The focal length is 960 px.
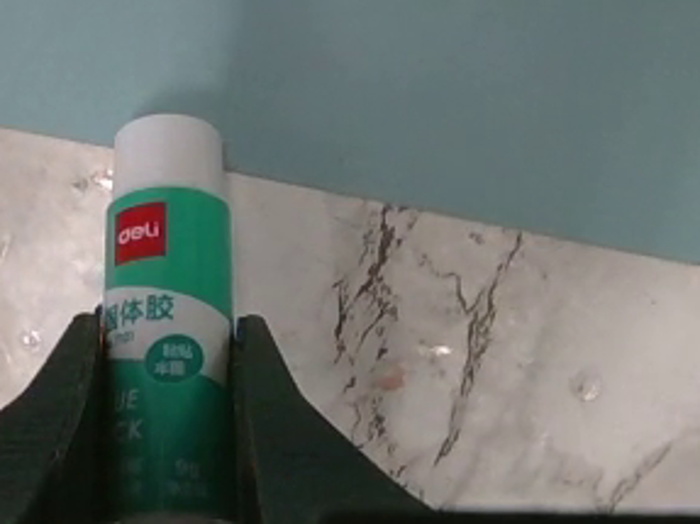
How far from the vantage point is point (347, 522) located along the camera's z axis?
38 mm

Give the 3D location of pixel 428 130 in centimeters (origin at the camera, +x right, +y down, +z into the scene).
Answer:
(1.2, -2.2, 16.0)

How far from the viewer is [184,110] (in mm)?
158

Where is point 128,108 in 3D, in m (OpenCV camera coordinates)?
(-0.037, -0.026, 0.157)

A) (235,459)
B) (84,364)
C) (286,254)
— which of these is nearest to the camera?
(235,459)

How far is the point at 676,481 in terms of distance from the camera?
0.181 meters

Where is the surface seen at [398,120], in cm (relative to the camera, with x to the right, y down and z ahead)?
(0.8, -2.3, 15.9)

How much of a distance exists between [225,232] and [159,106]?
0.029 metres

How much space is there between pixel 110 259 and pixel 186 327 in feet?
0.060

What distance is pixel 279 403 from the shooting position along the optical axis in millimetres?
109

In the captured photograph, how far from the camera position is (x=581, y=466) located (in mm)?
179

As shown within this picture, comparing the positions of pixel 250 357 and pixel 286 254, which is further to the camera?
pixel 286 254

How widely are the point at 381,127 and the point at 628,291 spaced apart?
0.166 ft

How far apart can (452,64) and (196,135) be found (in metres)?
0.043

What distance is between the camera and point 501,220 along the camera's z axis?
0.542 feet

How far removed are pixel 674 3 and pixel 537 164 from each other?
32 mm

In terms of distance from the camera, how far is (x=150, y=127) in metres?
0.146

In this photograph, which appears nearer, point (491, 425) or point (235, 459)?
point (235, 459)

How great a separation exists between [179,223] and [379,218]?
0.132 feet

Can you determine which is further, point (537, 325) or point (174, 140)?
point (537, 325)

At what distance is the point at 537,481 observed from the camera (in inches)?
7.09

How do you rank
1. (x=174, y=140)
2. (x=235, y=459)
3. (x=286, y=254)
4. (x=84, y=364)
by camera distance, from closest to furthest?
1. (x=235, y=459)
2. (x=84, y=364)
3. (x=174, y=140)
4. (x=286, y=254)

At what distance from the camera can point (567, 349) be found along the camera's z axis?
6.81 inches
